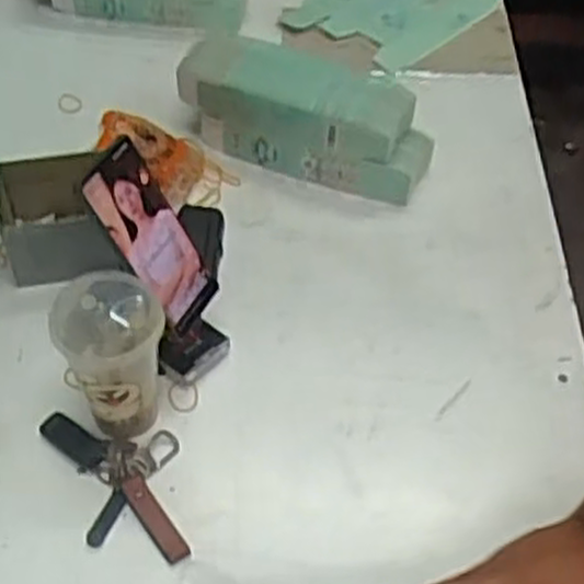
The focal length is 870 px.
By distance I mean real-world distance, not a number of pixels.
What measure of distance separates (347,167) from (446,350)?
0.773ft

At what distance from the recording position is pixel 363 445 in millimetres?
786

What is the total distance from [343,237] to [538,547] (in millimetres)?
411

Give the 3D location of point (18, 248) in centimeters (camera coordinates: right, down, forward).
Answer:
(-26.0, -4.0, 82.4)

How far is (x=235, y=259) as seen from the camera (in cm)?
90.6

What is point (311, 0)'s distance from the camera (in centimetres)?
118.9

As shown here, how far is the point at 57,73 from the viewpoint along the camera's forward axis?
1.062 m

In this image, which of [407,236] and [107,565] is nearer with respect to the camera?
[107,565]

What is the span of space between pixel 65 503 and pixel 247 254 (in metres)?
0.327

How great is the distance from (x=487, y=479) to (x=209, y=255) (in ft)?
1.160

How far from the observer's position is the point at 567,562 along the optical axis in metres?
0.567

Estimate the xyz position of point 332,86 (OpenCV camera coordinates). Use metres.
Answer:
(0.038, -0.203, 0.934)

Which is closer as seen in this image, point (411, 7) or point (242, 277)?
point (242, 277)

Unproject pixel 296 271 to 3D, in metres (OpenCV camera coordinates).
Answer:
(0.003, -0.018, 0.889)

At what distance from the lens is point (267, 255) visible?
0.908 meters

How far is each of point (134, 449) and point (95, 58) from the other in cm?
54.7

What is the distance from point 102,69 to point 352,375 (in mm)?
511

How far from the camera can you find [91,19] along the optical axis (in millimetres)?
1177

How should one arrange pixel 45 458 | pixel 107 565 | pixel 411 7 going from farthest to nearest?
pixel 411 7, pixel 45 458, pixel 107 565

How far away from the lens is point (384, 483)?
755 mm

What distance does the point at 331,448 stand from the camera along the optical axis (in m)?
0.780

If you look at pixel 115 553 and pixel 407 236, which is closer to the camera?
pixel 115 553

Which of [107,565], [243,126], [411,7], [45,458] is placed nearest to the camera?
[107,565]
